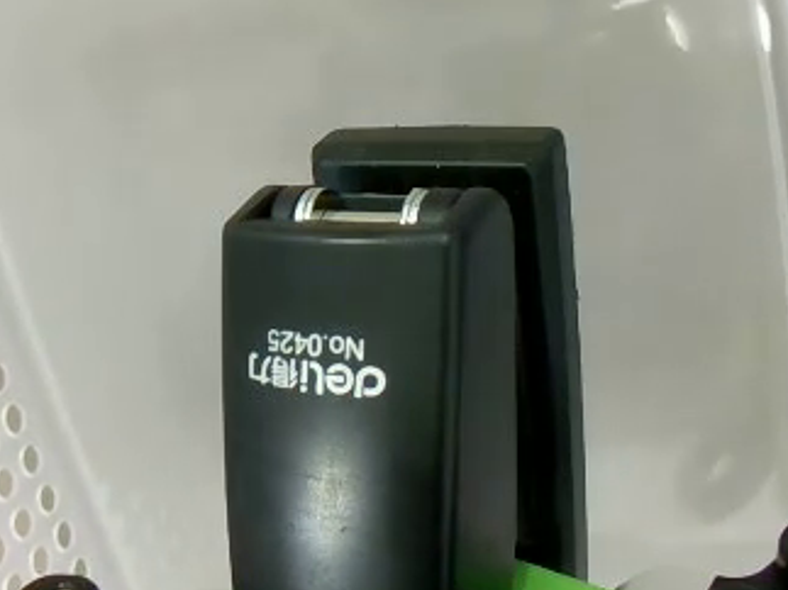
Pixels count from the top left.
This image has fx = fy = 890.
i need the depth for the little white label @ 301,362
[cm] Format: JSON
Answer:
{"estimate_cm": 9.0}
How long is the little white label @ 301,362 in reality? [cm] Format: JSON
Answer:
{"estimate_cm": 1.4}
